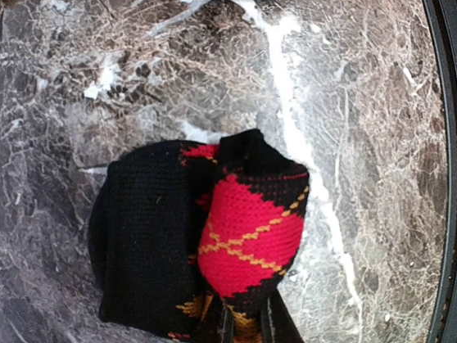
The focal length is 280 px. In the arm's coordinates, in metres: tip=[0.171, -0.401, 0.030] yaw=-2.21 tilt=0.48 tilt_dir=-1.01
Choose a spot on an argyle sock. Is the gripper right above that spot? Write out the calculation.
Argyle sock: pixel (206, 236)
Where the gripper would land: (246, 294)
Error right in the image ≈ -0.014 m
Error up in the image ≈ 0.026 m
Image right, in the arm's axes = (cos(yaw), sin(yaw)) = (cos(-2.21), sin(-2.21)) = (-0.597, -0.803)
Image up, in the arm's axes = (-sin(yaw), cos(yaw)) = (0.803, -0.597)
Move = error right * image right + error up * image up = -0.014 * (-0.597, -0.803) + 0.026 * (0.803, -0.597) = (0.029, -0.004) m
Target = tip + move = (0.171, -0.401) + (0.029, -0.004) = (0.200, -0.405) m
Length of the move = sqrt(0.029^2 + (-0.004)^2) = 0.029 m
Lined up (within 0.02 m)? 0.029 >= 0.02, so no
